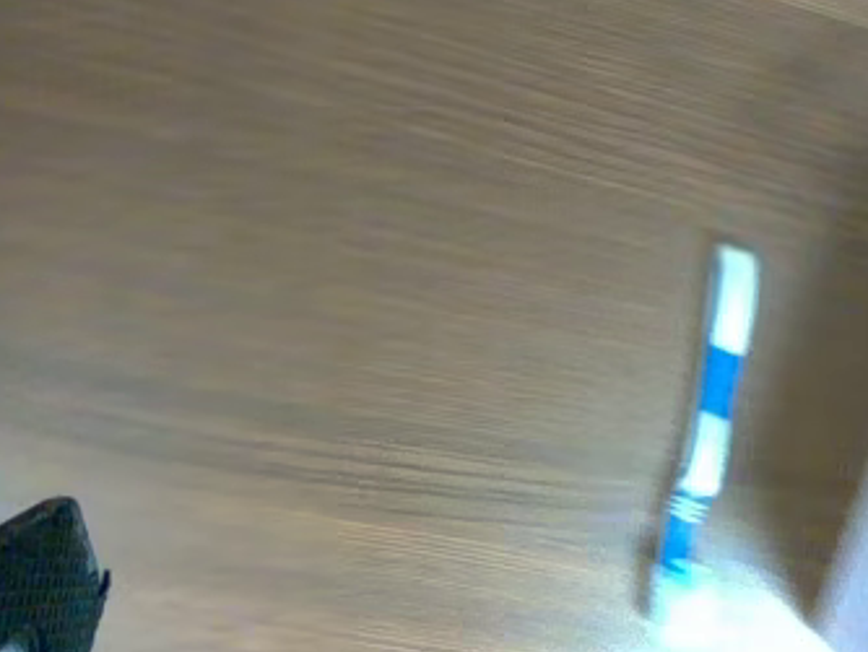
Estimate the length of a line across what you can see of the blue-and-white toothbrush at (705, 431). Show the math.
Actual span ~ 19.7 cm
Edge pixels: (678, 643), (729, 244)
Span in pixels = sqrt((729 - 678)**2 + (643 - 244)**2) = 402 px
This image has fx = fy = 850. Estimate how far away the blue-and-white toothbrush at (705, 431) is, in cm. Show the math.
Distance = focal length * actual span / span in pixels = 850 * 19.7 / 402 = 41.7 cm
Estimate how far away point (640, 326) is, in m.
0.402
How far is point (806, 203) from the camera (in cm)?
41.2
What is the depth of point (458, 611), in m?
0.394
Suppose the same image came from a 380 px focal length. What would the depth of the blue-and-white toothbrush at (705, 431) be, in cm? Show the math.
Distance = focal length * actual span / span in pixels = 380 * 19.7 / 402 = 18.6 cm
